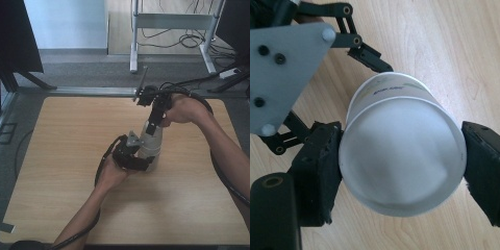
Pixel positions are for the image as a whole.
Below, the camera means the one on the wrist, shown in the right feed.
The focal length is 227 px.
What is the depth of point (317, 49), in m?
0.105
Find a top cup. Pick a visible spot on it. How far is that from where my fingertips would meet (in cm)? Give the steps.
Where the fingertips would meet: at (398, 137), depth ≈ 11.2 cm
Top cup: at (402, 156), depth ≈ 9.0 cm
Ahead = object depth - fingertip depth = 9.0 - 11.2 = -2.2 cm
Right of the fingertips ≈ 0.0 cm
Down from the fingertips ≈ 0.6 cm
Total distance = √(ahead² + right² + down²) = √((-2.2)² + 0.0² + 0.6²) = 2.3 cm
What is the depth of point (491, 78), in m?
0.294
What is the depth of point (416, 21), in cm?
27.9
